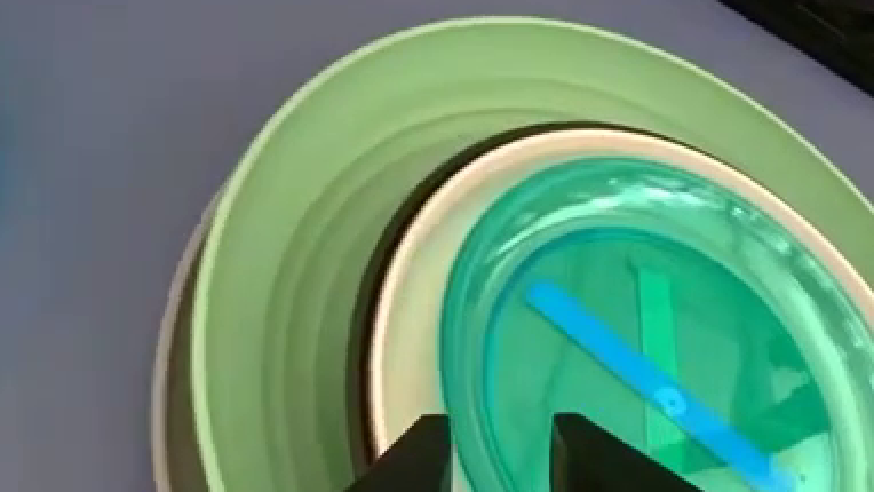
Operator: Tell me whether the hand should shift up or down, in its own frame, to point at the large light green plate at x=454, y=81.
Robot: up
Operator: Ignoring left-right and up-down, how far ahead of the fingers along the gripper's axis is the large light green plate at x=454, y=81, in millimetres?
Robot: 151 millimetres
